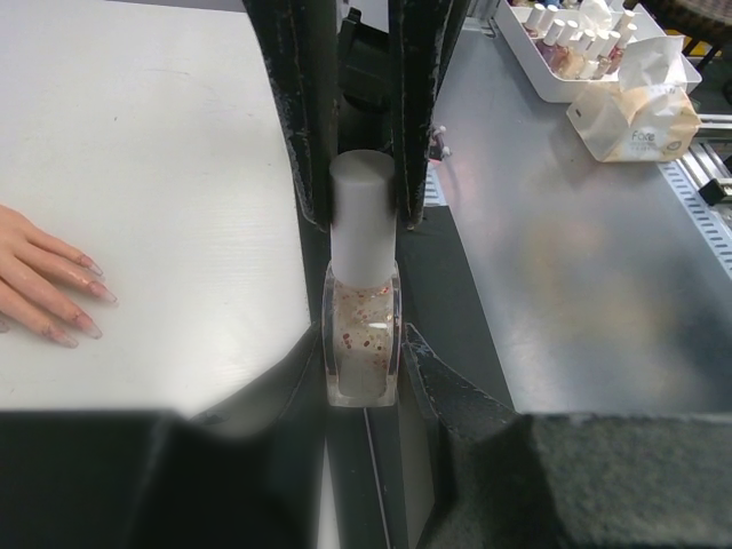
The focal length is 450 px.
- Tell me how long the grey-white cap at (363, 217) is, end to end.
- 3.5 cm, roughly.
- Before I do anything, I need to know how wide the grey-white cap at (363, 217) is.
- Approximately 1.5 cm.
